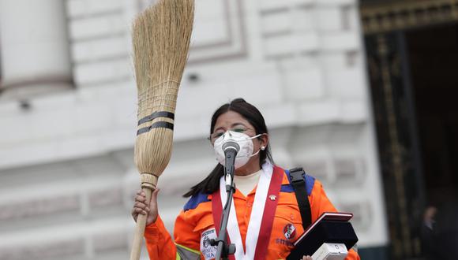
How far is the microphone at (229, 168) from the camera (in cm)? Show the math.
Opposite edges: (229, 140), (233, 187)
Real size parallel to the image plane: about 18.0 cm
Size in pixels = sqrt((233 - 229)^2 + (187 - 140)^2) = 47 px
Focal length: about 2260 px
Distance = focal length * real size / size in pixels = 2260 * 18.0 / 47 = 865.5 cm
